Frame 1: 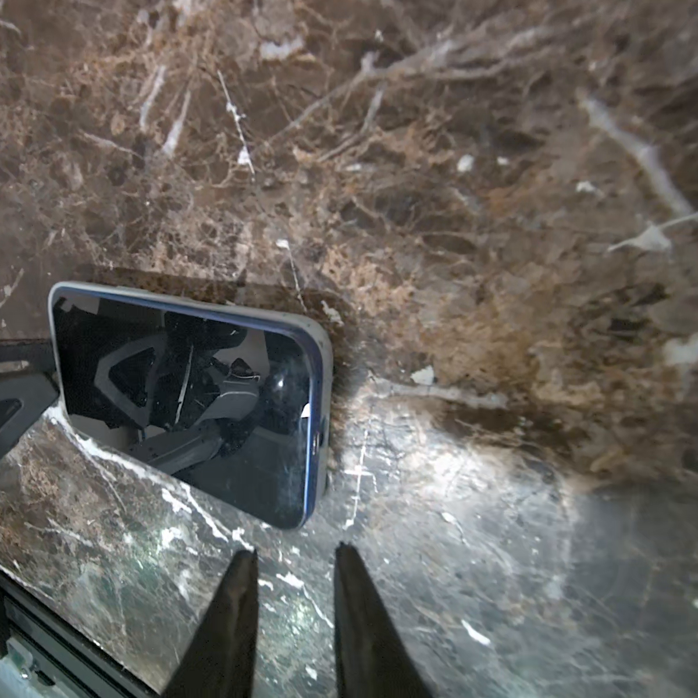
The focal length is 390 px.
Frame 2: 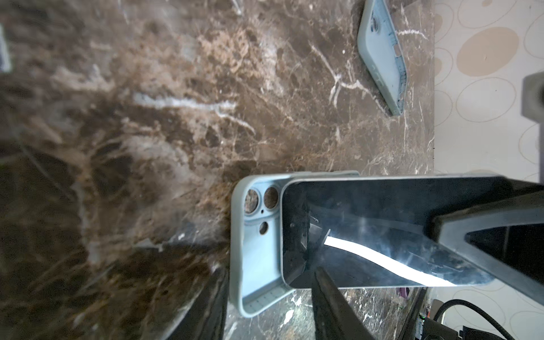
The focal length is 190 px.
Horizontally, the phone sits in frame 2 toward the right.
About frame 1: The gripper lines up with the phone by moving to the left.
